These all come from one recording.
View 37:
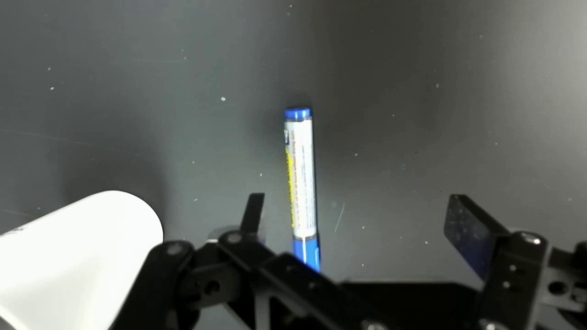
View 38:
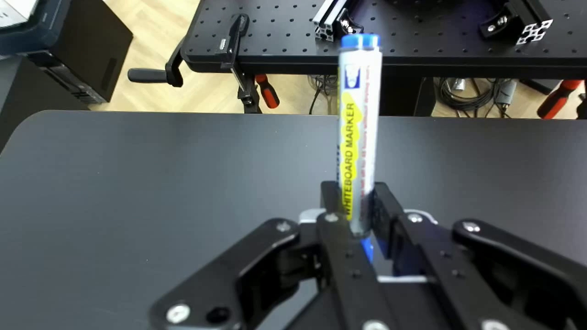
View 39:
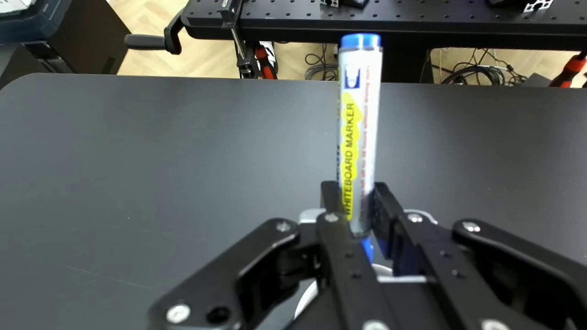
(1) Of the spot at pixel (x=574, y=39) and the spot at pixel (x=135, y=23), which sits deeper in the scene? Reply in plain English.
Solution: The spot at pixel (x=135, y=23) is deeper.
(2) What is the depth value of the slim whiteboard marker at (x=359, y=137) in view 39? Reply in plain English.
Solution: I'd estimate 14.8 centimetres.
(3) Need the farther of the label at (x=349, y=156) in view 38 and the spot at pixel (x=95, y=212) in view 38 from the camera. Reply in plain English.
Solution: The spot at pixel (x=95, y=212) in view 38.
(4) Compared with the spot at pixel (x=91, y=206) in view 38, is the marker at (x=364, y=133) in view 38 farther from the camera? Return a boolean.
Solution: False
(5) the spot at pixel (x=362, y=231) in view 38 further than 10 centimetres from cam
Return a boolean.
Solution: True
